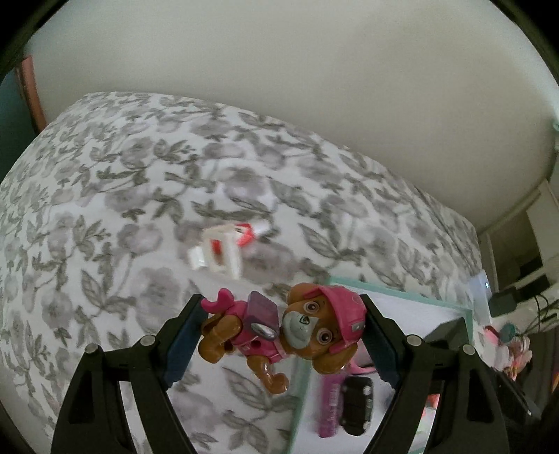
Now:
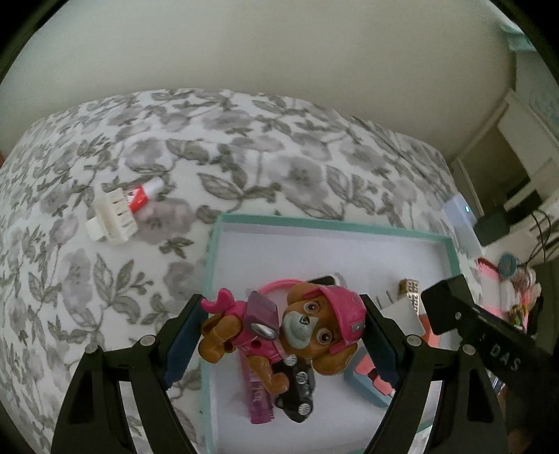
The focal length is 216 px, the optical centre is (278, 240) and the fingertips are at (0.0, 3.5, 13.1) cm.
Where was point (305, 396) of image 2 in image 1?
[368, 416]
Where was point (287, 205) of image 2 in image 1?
[369, 270]
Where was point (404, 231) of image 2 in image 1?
[441, 302]
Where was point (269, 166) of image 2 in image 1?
[359, 232]
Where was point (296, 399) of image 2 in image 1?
[359, 418]
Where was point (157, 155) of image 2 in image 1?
[259, 193]
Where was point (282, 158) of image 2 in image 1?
[369, 227]
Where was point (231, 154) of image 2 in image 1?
[330, 214]
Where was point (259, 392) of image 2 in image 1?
[333, 413]
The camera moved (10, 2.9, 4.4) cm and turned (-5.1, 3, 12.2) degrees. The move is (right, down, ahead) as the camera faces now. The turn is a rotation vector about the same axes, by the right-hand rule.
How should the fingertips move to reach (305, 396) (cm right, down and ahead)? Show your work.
Same point in image 1: (368, 416)
Lens distortion: too large to triangulate
Estimated depth ≈ 12.9 cm
Right of the camera ≈ 2.0 cm
Down from the camera ≈ 11.7 cm
Offset = (right, down, depth) − fingertips = (2.0, 11.7, 12.9) − (0.0, 3.5, 13.1) = (2.0, 8.2, -0.2) cm
If I closed now, would that point be between the fingertips? no
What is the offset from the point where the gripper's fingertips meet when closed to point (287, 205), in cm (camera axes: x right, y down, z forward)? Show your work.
Same point in image 1: (369, 270)
Lens distortion: too large to triangulate
Estimated depth ≈ 23.2 cm
Right of the camera = (x − centre x) × depth / focal length = (287 − 278) × 23.2 / 216 = 1.0 cm
Down from the camera = (y − centre y) × depth / focal length = (205 − 240) × 23.2 / 216 = -3.8 cm
Offset = (right, down, depth) − fingertips = (1.0, -3.8, 23.2) − (0.0, 3.5, 13.1) = (1.0, -7.3, 10.1) cm
If I closed now, would that point be between the fingertips? no
